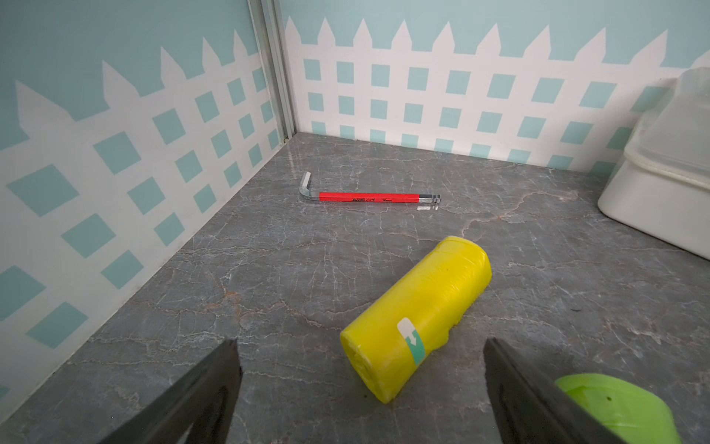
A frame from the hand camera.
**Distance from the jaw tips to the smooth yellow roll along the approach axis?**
53 mm from the fingertips.

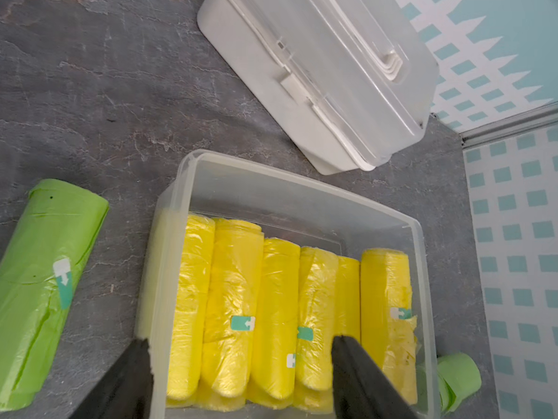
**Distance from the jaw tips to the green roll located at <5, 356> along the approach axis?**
54 mm from the fingertips.

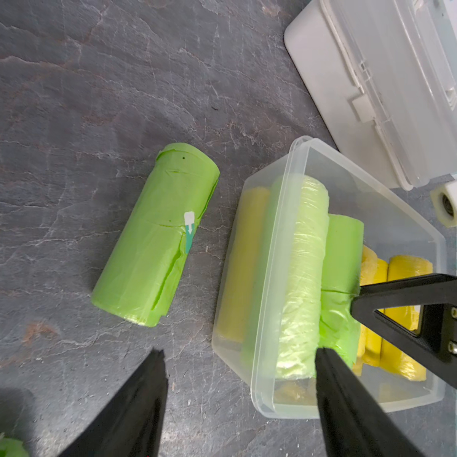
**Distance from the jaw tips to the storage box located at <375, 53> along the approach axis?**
263 mm from the fingertips.

